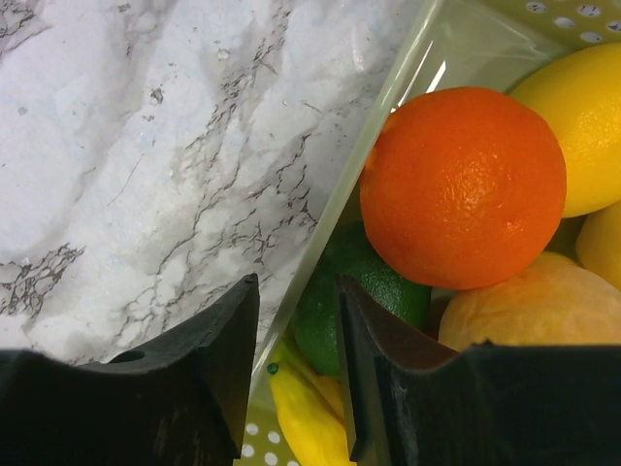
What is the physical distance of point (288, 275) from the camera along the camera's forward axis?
23.1 centimetres

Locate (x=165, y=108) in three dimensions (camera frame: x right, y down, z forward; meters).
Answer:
(-0.080, -0.069, 0.204)

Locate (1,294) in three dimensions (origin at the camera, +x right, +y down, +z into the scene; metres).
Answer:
(-0.197, 0.037, 0.237)

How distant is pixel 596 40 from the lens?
0.562ft

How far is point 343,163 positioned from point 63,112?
6.11 inches

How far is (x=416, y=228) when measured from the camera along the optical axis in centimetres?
12.6

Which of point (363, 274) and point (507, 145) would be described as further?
point (363, 274)

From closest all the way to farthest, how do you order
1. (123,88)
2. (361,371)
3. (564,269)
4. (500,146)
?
(361,371), (500,146), (564,269), (123,88)

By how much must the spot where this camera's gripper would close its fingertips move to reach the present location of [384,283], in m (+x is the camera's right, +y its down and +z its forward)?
(0.037, 0.002, 0.018)

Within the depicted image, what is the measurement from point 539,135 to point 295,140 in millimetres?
122

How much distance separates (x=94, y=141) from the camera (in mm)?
209

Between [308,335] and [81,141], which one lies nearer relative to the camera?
[308,335]

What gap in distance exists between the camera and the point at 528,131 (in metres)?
0.118

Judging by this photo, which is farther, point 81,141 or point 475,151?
point 81,141

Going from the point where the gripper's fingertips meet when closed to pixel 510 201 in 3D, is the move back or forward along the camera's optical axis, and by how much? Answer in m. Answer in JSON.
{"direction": "back", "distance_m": 0.031}

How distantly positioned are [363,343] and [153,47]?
18.9cm

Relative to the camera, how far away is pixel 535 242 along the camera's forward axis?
128 mm

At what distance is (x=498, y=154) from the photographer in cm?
11.6

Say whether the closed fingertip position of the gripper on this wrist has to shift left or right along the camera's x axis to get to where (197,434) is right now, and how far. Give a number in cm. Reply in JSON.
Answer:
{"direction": "left", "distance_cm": 1.6}

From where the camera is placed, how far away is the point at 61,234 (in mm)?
225

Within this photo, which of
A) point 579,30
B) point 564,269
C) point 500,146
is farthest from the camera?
point 579,30

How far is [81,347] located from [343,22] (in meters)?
0.253

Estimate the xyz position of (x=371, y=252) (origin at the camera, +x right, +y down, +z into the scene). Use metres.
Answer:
(0.026, 0.008, 0.170)

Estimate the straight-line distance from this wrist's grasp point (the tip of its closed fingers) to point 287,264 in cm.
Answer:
8.0

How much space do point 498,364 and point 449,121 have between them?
10.2 cm

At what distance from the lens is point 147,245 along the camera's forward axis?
0.743ft

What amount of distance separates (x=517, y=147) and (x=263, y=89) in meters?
0.133
